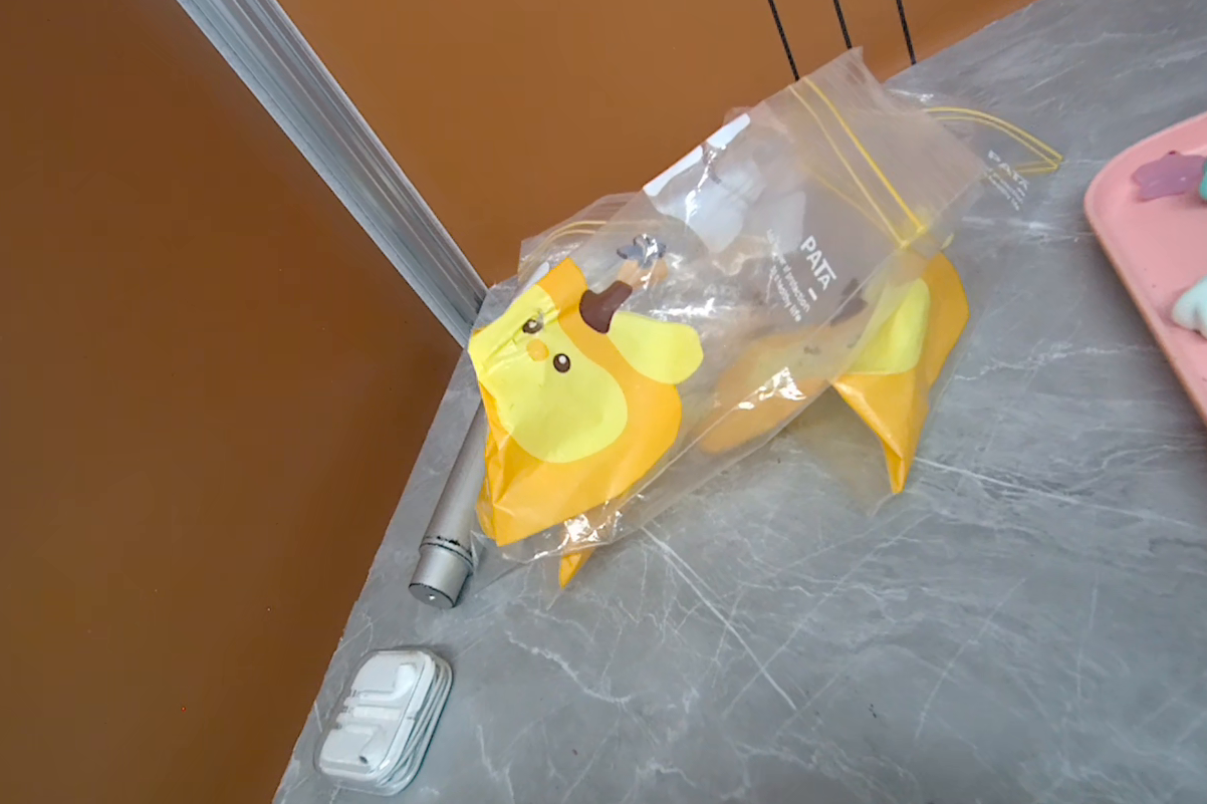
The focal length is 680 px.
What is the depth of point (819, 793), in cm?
20.0
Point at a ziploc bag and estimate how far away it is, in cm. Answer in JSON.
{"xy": [678, 319], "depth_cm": 27.2}
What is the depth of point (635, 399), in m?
0.271
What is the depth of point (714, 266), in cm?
26.5
